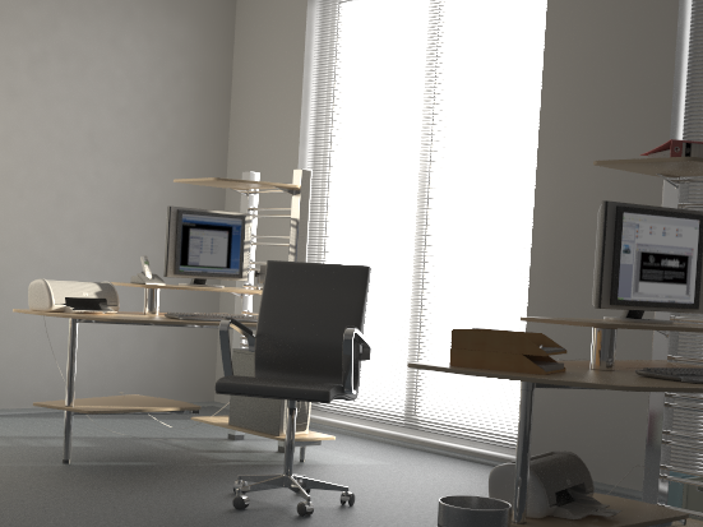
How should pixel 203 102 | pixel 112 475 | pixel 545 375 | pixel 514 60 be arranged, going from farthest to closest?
pixel 203 102, pixel 514 60, pixel 112 475, pixel 545 375

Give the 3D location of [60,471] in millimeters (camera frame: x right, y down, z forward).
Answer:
(-1366, 976, 5246)

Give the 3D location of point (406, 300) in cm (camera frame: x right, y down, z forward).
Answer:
(33, 23, 687)

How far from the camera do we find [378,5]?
722 centimetres

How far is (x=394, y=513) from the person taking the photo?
477 centimetres

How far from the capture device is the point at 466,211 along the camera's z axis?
21.5 feet

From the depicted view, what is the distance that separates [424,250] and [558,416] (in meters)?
1.49

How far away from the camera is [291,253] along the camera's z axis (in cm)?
624

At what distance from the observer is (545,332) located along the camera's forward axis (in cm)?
600

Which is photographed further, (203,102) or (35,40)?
(203,102)

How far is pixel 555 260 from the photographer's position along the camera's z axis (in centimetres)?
598

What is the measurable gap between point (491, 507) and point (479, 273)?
11.1 feet

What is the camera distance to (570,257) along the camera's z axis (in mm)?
5907

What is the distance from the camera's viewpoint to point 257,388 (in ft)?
15.0

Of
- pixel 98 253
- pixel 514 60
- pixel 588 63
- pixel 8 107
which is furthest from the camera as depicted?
pixel 98 253

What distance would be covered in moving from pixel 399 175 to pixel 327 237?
0.77 m

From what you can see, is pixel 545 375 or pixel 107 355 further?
pixel 107 355

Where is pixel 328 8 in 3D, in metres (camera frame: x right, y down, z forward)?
(-0.16, -1.71, 7.65)

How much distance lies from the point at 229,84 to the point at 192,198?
878 mm

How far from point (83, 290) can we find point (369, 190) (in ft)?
7.53

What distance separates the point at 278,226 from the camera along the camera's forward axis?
7707 mm

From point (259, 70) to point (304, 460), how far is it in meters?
3.14

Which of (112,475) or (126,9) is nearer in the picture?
(112,475)
